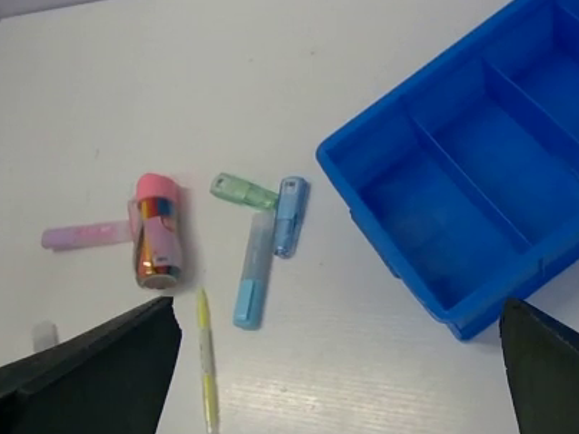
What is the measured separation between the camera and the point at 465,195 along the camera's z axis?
0.496 m

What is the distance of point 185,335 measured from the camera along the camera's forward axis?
570mm

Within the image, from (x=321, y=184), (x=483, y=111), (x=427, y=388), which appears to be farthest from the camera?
(x=321, y=184)

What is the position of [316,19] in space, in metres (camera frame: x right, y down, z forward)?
(0.033, -0.233, 0.673)

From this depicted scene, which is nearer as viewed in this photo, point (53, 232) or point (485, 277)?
point (485, 277)

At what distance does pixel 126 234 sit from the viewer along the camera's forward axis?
649 mm

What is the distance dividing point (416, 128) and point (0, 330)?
0.521 m

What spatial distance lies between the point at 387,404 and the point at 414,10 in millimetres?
420

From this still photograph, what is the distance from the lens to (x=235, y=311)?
1.769 ft

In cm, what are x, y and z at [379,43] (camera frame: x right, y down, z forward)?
(9.9, -19.1, 61.9)

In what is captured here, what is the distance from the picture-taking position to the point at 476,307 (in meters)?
0.378

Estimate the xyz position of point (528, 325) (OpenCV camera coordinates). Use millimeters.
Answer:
(53, 24, 119)

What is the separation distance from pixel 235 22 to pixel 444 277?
44.0 centimetres

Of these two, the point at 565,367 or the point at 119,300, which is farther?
the point at 119,300

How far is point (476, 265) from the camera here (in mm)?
466

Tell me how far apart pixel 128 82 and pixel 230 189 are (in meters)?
0.261

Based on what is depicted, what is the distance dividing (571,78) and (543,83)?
24 millimetres

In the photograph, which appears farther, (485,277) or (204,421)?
(204,421)

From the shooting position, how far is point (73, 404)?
3.94 inches

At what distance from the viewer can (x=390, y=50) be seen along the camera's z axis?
607 millimetres

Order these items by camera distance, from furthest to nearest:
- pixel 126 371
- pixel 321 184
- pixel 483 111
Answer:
pixel 321 184 > pixel 483 111 > pixel 126 371

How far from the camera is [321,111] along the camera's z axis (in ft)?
2.013

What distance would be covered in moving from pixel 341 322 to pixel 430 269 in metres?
0.093
